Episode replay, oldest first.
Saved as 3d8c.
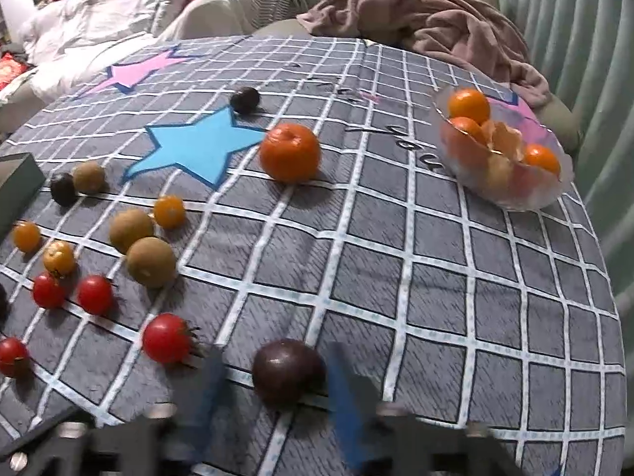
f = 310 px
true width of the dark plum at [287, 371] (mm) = 28
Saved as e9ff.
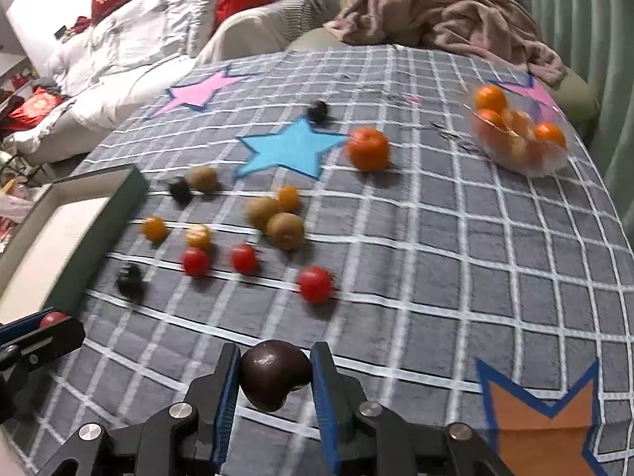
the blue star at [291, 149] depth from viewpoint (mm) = 288
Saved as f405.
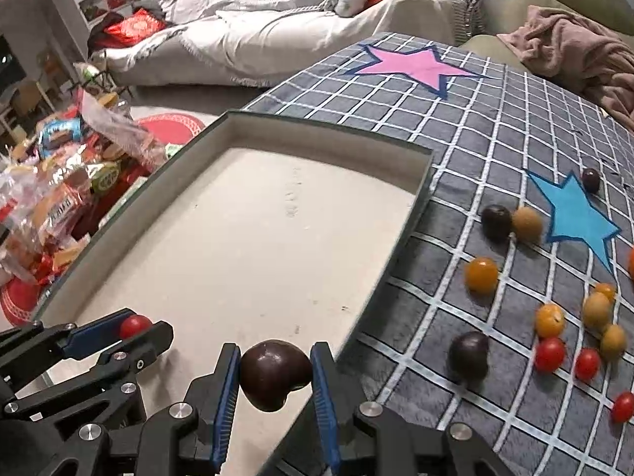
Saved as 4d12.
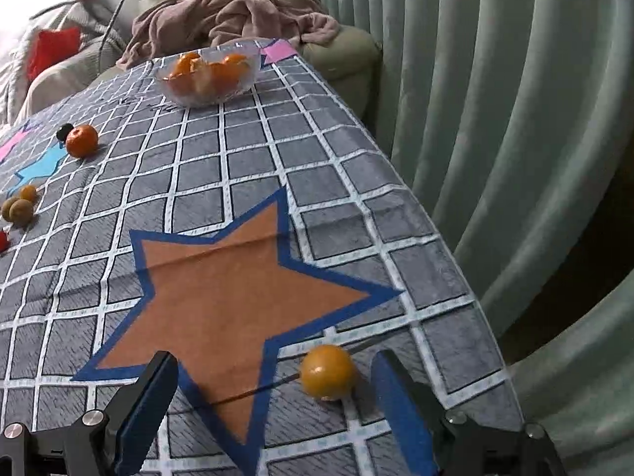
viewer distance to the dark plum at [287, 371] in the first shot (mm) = 107
